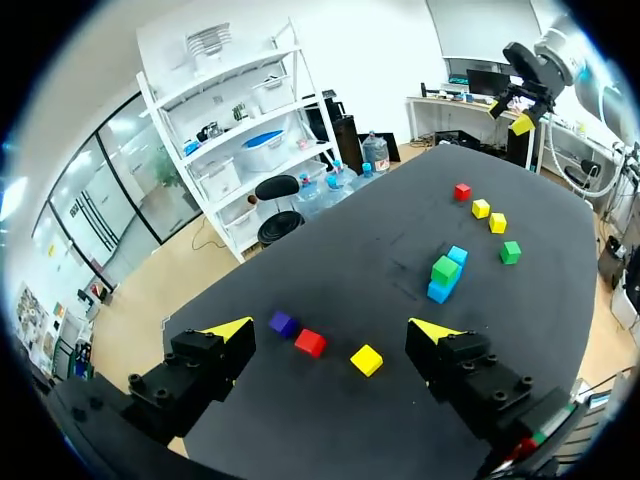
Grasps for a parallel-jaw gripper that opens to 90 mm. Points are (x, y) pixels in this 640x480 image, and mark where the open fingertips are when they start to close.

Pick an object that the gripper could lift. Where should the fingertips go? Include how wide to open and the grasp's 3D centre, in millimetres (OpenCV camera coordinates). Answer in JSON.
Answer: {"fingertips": [[270, 341], [300, 311]], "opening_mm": 73, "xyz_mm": [-73, 135, 324]}

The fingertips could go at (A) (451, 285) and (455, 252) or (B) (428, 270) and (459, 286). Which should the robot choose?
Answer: B

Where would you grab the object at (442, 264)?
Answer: [[425, 267], [467, 281]]

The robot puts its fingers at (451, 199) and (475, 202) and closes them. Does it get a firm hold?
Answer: No

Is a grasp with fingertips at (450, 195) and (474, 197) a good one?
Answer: Yes

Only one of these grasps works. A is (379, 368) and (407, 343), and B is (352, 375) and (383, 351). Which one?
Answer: B

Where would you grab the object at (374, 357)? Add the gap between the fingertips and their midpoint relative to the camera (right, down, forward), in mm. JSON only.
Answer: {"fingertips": [[353, 375], [381, 350]], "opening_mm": 52, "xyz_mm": [51, 160, 249]}

